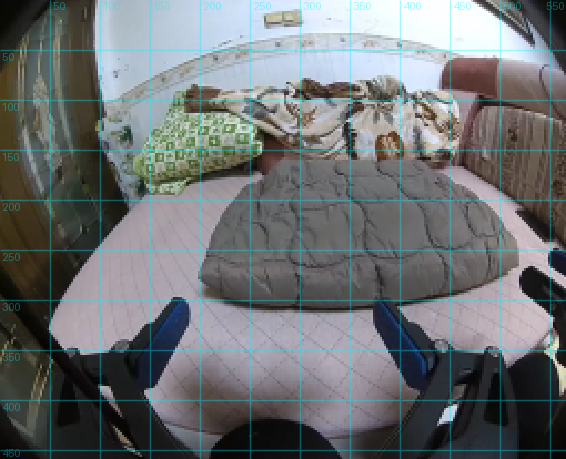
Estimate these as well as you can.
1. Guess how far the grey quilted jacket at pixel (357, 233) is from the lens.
0.27 metres
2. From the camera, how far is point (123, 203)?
0.96 metres
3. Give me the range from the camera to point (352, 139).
0.67 metres
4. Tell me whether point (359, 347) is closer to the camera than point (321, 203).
Yes
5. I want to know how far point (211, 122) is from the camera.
0.64 metres
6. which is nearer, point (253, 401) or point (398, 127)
Point (253, 401)
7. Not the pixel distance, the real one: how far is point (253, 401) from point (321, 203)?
0.28 metres
